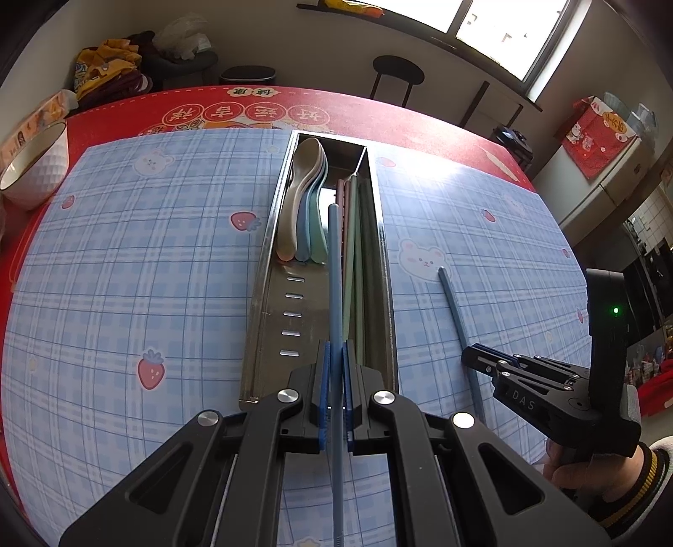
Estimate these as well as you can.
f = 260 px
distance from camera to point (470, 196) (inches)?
~14.3 in

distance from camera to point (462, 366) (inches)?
~8.4 in

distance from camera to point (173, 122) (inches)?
~11.7 in

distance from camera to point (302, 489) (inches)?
~5.4 in

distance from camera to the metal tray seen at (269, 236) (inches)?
~7.3 in

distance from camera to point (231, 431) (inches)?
~2.7 in

